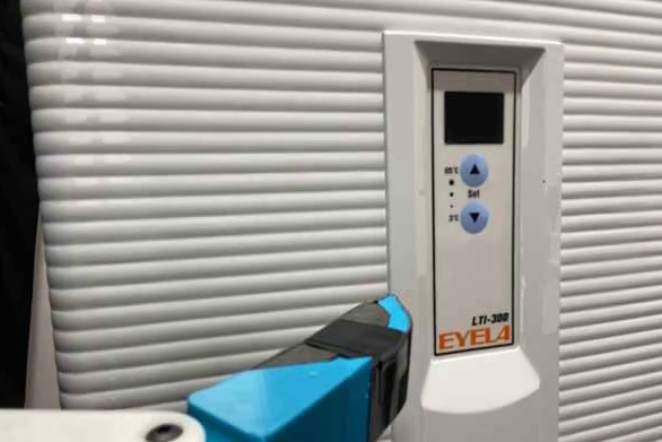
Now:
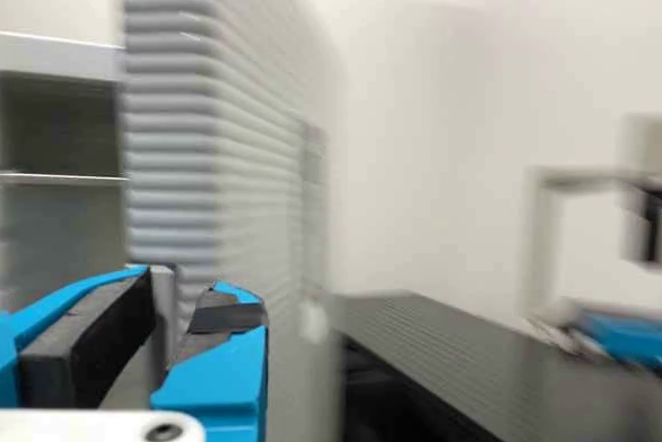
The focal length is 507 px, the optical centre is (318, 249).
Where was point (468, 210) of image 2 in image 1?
out of view
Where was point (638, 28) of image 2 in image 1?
out of view
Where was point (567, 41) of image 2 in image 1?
out of view
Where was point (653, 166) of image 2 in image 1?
out of view
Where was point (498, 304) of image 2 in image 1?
out of view
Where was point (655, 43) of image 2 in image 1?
out of view
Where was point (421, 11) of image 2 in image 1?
out of view
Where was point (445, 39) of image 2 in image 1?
out of view
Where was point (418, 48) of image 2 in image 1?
out of view
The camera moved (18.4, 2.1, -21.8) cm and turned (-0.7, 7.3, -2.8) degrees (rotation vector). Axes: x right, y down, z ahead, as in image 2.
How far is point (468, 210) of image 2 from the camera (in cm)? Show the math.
Match in image 1: out of view, so can't triangulate
Depth ≈ 88.7 cm
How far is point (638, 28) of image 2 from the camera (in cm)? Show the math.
Match in image 1: out of view, so can't triangulate
Depth ≈ 65.1 cm
